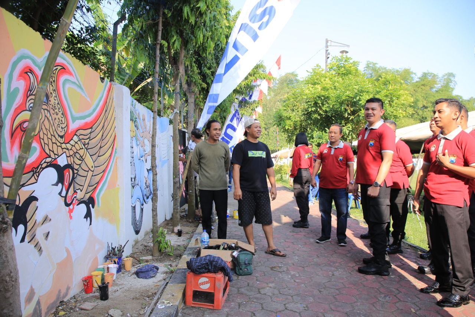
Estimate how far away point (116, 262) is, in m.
4.14
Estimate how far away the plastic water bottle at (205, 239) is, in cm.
459.0
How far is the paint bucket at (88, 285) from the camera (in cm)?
347.7
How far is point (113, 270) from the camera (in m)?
3.87
